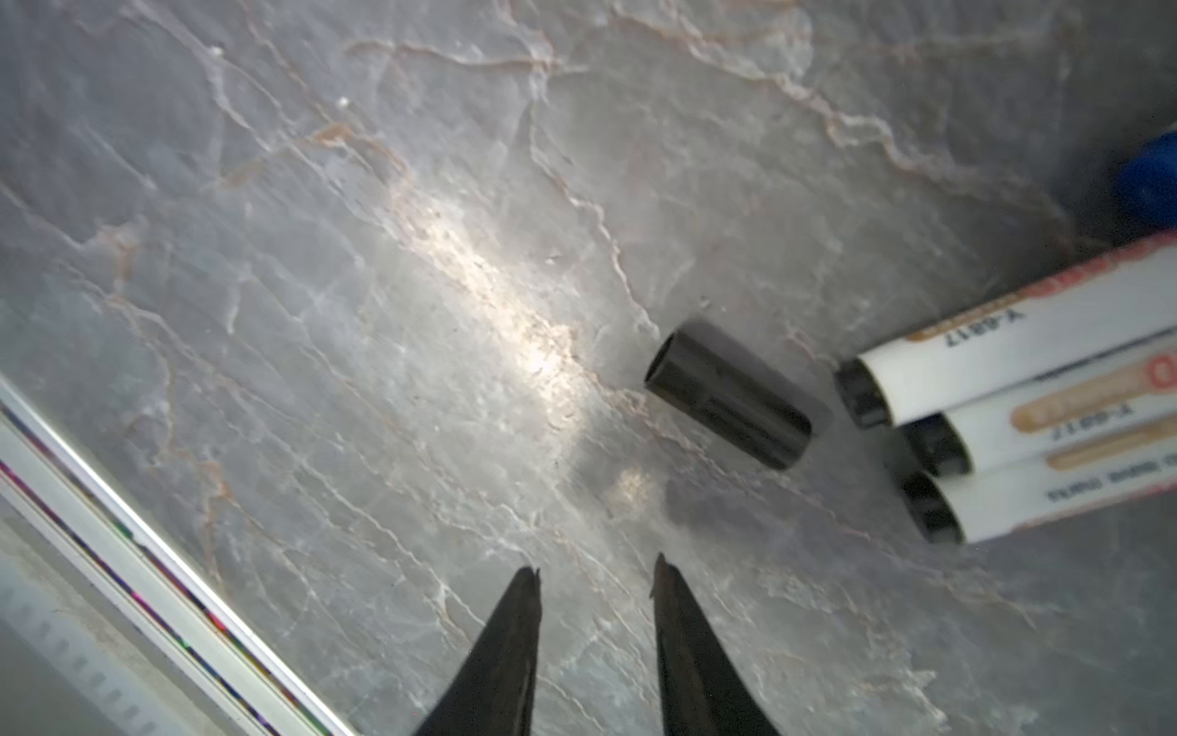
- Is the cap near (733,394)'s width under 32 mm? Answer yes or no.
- Yes.
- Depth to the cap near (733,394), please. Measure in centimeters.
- 9.0 cm.
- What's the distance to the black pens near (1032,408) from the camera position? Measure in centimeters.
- 7.3 cm.
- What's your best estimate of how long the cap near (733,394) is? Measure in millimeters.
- 38 mm.
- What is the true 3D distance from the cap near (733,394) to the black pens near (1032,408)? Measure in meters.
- 0.050 m.
